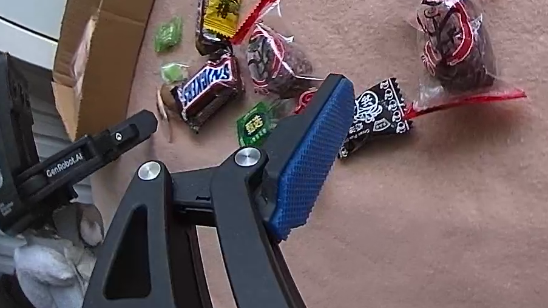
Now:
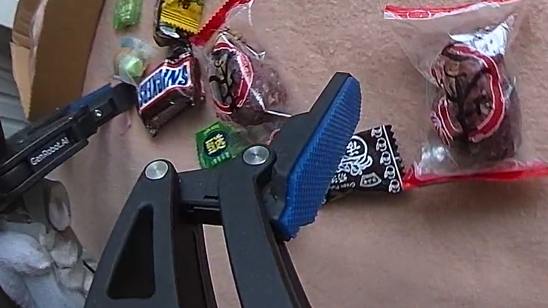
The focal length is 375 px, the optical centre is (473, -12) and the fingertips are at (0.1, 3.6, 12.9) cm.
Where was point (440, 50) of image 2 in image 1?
[421, 2]
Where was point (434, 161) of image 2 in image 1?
[429, 99]
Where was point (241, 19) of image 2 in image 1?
[272, 13]
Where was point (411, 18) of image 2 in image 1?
out of view
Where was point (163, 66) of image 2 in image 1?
[206, 67]
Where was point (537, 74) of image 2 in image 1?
[506, 21]
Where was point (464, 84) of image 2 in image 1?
[439, 21]
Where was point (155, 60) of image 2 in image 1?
[197, 65]
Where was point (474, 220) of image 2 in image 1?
[469, 152]
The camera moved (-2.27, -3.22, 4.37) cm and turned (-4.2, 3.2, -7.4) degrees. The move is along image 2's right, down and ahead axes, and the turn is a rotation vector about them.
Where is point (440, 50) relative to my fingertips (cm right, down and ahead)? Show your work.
Same point in image 1: (421, 2)
Lens distortion: small
Without the rotation = (421, 2) rotated by (4.2, -3.2, 7.4) degrees = (400, -34)
Shift in y = -34 - 50 = -84 px
Pixels from centre = -34 - (-12) = -22 px
Depth = (focal length × move down - pixels from centre × move ahead) / shift = (375 × (-3.22) - (-22) × 4.37) / (-84) = (-1207.5 - (-96.14)) / (-84) = -1111.36 / (-84) = 13.2 cm
Right of the camera = (x - centre x) × depth / focal length = (440 - 473) × 13.2 / 375 = -1.2 cm
Down from the camera = (y - centre y) × depth / focal length = (50 - (-12)) × 13.2 / 375 = 2.2 cm
From the fingertips = (right, down, depth) - fingertips = (-1.2, 2.2, 13.2) - (0.1, 3.6, 12.9) = (-1.3, -1.4, 0.3) cm
Between the fingers? maybe
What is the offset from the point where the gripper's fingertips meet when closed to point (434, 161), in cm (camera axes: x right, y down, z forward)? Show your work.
Same point in image 1: (429, 99)
Lens distortion: too large to triangulate
Estimated depth ≈ 13.5 cm
Right of the camera ≈ -1.5 cm
Down from the camera ≈ 6.8 cm
From the fingertips = (right, down, depth) - fingertips = (-1.5, 6.8, 13.5) - (0.1, 3.6, 12.9) = (-1.6, 3.2, 0.6) cm
Between the fingers? no
